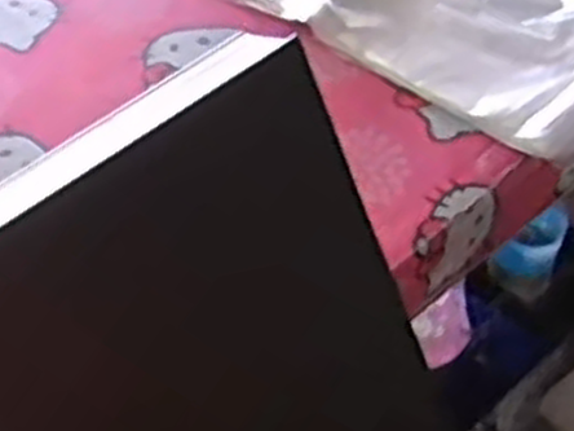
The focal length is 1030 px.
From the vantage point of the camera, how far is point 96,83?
70.9 cm

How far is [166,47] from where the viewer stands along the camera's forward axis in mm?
732

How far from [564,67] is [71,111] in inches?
13.12

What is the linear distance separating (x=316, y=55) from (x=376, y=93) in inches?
2.27

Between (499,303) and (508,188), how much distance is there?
1.872 ft

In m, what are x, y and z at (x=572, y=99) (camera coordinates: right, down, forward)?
(0.183, -0.076, 0.686)

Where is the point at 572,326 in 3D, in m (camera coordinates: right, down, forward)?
(0.328, 0.127, 1.253)

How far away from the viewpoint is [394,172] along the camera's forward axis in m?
0.66

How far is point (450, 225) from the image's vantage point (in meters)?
0.64

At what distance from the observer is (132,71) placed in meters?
0.72

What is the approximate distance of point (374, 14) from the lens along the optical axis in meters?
0.74

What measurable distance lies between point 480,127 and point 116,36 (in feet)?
0.88

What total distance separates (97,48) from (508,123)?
0.960ft

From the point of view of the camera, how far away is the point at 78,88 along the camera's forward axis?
2.304 feet

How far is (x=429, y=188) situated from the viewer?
0.65 meters

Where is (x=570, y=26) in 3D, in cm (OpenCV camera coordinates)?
(19.7, -13.2, 73.7)

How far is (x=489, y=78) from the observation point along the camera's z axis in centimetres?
71.2
